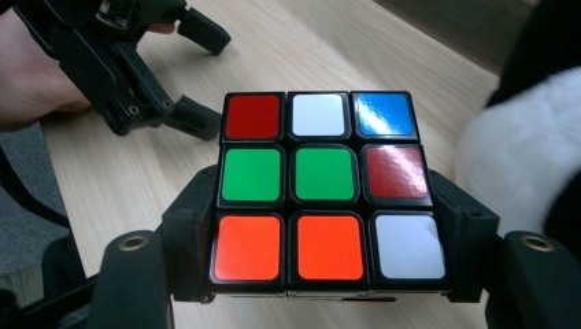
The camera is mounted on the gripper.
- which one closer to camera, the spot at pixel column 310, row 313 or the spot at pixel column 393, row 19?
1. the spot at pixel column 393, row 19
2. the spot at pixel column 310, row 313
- 2
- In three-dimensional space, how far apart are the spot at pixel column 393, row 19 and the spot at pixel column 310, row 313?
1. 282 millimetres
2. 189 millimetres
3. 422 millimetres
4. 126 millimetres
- 1
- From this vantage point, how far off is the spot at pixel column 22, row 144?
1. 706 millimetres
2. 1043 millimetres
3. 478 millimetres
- 2
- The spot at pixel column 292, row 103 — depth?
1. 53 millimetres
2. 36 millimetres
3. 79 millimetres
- 3
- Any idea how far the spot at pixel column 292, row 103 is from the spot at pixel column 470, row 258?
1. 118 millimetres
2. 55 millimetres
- 2
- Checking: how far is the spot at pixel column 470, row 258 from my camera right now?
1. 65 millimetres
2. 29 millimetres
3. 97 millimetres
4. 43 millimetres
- 1
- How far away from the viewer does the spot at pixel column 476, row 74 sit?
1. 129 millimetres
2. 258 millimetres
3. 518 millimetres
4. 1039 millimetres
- 2
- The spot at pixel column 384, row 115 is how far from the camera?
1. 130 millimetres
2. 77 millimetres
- 2
